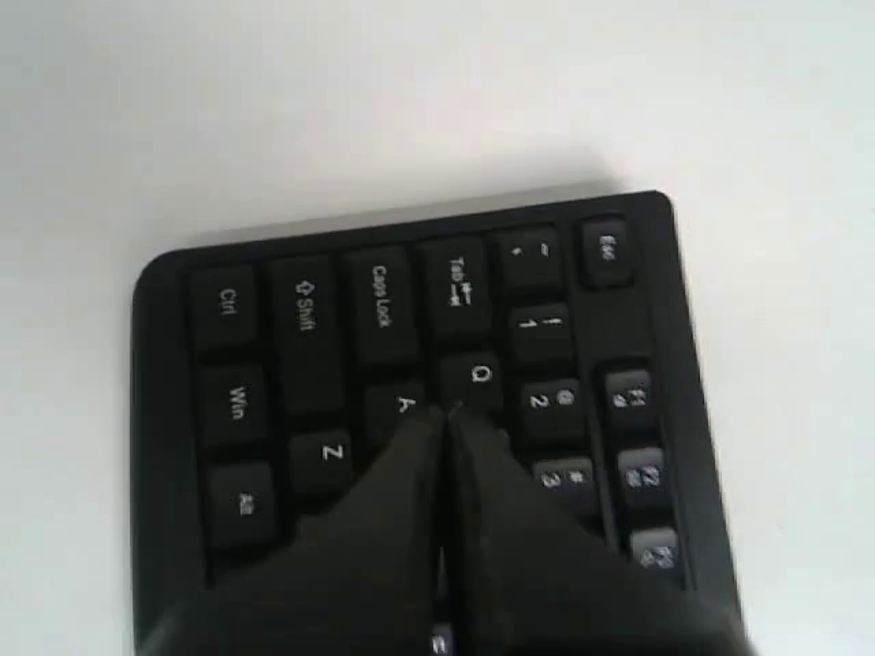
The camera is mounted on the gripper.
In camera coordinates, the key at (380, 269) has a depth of 17 centimeters.
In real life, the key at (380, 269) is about 3 centimeters long.
